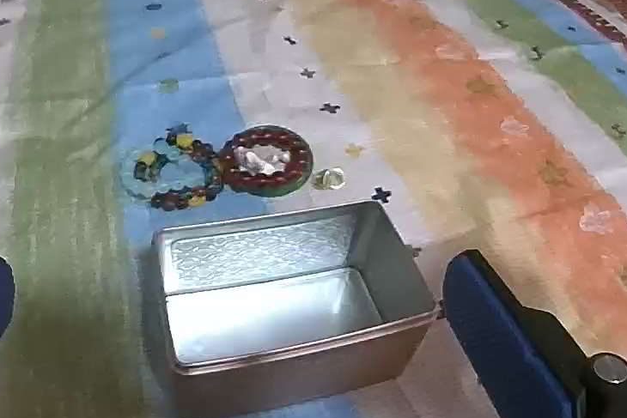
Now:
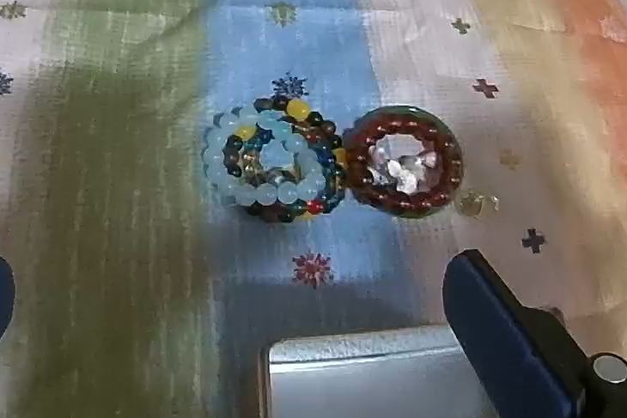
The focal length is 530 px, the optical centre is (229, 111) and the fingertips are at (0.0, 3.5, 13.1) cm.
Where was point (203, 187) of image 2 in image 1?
[120, 193]
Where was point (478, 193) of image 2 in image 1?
[326, 172]
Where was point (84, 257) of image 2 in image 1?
[40, 239]
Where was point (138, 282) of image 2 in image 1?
[78, 250]
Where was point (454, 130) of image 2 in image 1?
[304, 136]
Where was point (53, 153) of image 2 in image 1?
[15, 185]
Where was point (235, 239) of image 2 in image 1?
[146, 222]
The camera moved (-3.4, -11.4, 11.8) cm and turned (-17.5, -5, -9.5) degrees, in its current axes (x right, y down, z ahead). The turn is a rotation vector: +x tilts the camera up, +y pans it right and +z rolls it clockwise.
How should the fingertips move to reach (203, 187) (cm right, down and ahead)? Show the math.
Same point in image 1: (120, 193)
Lens distortion: small
Corrected for the turn = (120, 193) rotated by (17.5, 5, 9.5) degrees = (169, 15)
Parallax in y = 15 - 187 = -172 px
Pixels from centre = 15 - 111 = -96 px
Depth = (focal length × move down - pixels from centre × move ahead) / parallax = (530 × (-11.4) - (-96) × 11.8) / (-172) = (-6042 - (-1132.8)) / (-172) = -4909.2 / (-172) = 28.5 cm
Right of the camera = (x - centre x) × depth / focal length = (203 - 229) × 28.5 / 530 = -1.4 cm
Down from the camera = (y - centre y) × depth / focal length = (187 - 111) × 28.5 / 530 = 4.1 cm
Offset = (right, down, depth) - fingertips = (-1.4, 4.1, 28.5) - (0.0, 3.5, 13.1) = (-1.4, 0.6, 15.4) cm
Would closing now pinch that exact spot? no
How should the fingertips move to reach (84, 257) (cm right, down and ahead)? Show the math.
Same point in image 1: (40, 239)
Lens distortion: noticeable, but triangulation still works here
Corrected for the turn = (40, 239) rotated by (17.5, 5, 9.5) degrees = (89, 46)
Parallax in y = 46 - 257 = -211 px
Pixels from centre = 46 - 111 = -65 px
Depth = (focal length × move down - pixels from centre × move ahead) / parallax = (530 × (-11.4) - (-65) × 11.8) / (-211) = (-6042 - (-767)) / (-211) = -5275 / (-211) = 25.0 cm
Right of the camera ≈ -7.2 cm
Down from the camera ≈ 7.3 cm
Offset = (right, down, depth) - fingertips = (-7.2, 7.3, 25.0) - (0.0, 3.5, 13.1) = (-7.2, 3.8, 11.9) cm
Would closing now pinch that exact spot? no
